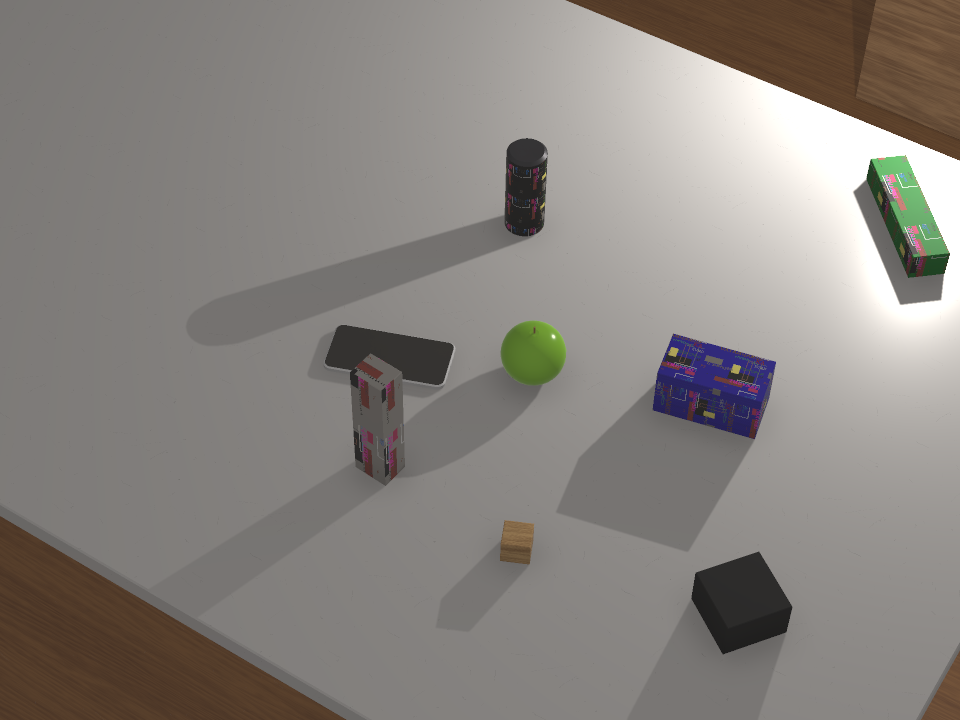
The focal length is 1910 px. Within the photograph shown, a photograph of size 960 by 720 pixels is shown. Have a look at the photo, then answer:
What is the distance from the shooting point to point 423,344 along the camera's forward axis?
94.30 inches

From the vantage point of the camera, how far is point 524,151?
2.446m

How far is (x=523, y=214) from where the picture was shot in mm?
2498

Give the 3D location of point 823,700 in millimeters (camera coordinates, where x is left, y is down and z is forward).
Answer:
(-373, 369, 2074)

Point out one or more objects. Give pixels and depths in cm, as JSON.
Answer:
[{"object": "phone", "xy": [394, 349], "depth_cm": 238.9}]

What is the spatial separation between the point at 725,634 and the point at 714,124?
0.872 metres

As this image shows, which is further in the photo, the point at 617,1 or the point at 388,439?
the point at 617,1

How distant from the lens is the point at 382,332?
7.899 ft

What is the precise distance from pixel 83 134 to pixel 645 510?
983mm

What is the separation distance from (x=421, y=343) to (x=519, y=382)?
0.140 meters

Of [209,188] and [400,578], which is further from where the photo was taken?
[209,188]

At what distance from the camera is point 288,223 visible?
8.349ft

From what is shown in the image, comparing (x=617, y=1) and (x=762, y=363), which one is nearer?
(x=762, y=363)

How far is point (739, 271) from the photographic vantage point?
2.496m

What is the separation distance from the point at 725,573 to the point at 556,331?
393 millimetres

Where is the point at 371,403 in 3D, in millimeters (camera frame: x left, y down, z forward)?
(123, 49, 2158)

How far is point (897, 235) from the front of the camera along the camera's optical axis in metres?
2.513

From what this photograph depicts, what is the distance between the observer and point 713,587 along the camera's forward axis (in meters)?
2.106
